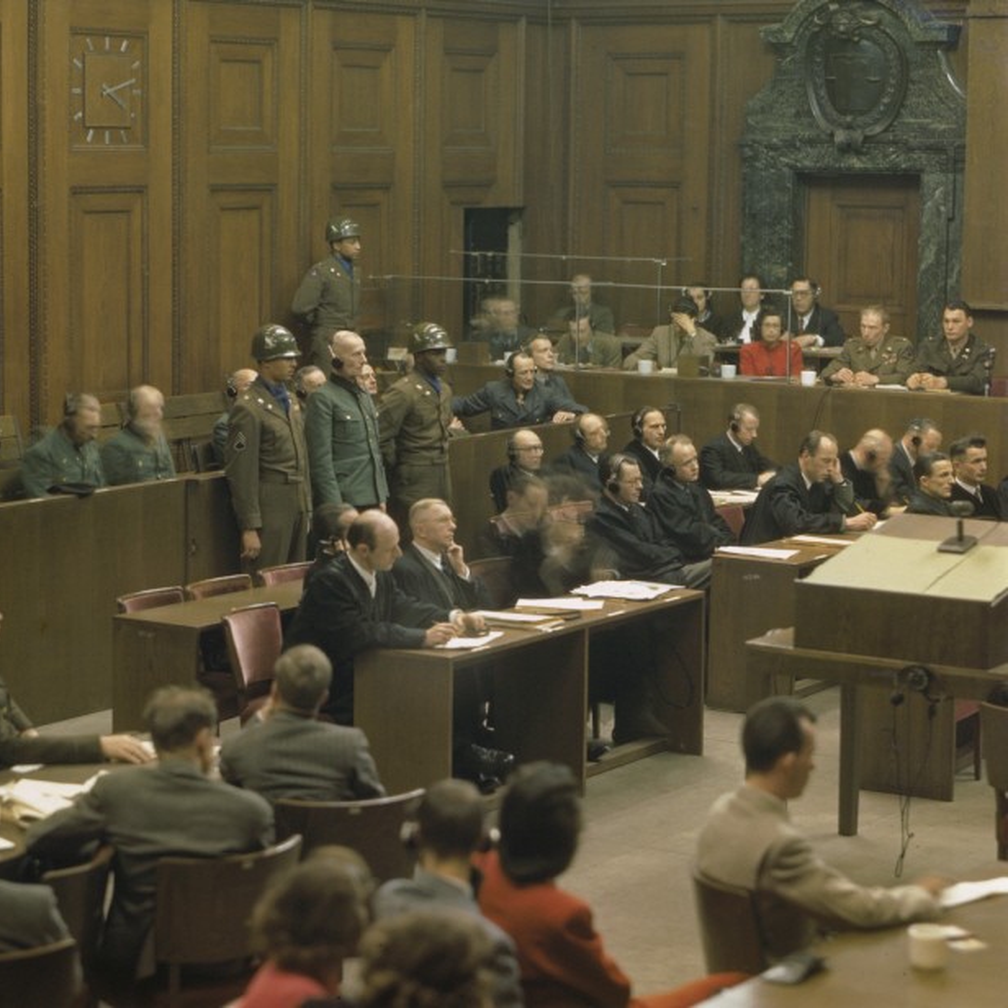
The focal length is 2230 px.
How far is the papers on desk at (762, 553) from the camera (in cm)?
988.3
